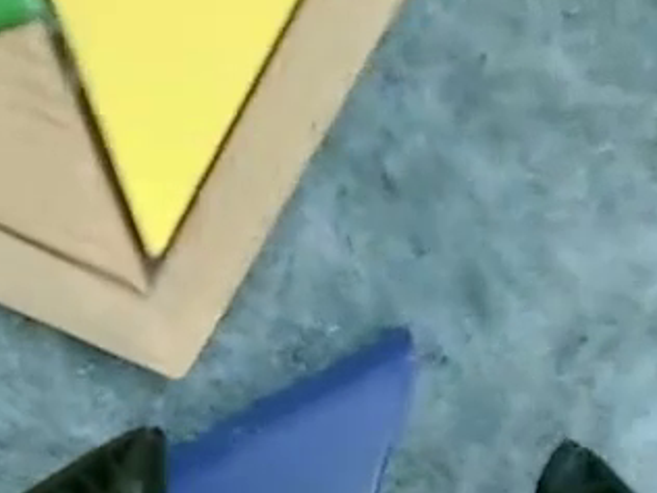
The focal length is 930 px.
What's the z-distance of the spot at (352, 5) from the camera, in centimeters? 10.5 cm
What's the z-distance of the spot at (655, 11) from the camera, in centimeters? 11.7 cm
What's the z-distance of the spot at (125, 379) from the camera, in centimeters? 12.9 cm
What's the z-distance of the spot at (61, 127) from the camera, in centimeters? 10.7 cm
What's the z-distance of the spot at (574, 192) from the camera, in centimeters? 12.4 cm
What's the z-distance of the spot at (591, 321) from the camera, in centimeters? 13.1 cm
